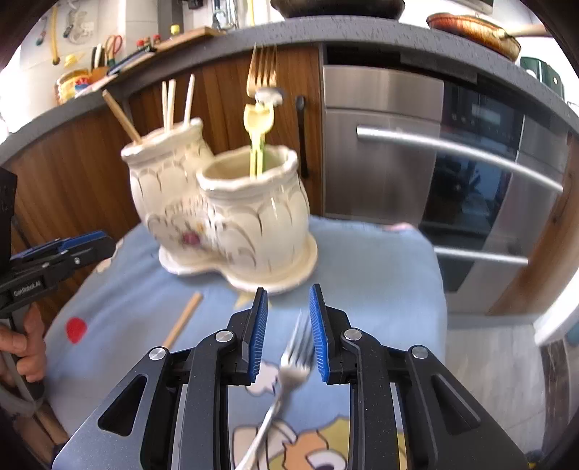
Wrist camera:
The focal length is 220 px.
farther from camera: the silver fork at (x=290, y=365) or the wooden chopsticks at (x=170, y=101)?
the wooden chopsticks

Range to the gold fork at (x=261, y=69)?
roughly 161 mm

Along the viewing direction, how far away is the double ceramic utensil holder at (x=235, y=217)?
roughly 149 mm

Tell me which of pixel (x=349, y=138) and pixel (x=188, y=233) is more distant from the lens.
pixel (x=349, y=138)

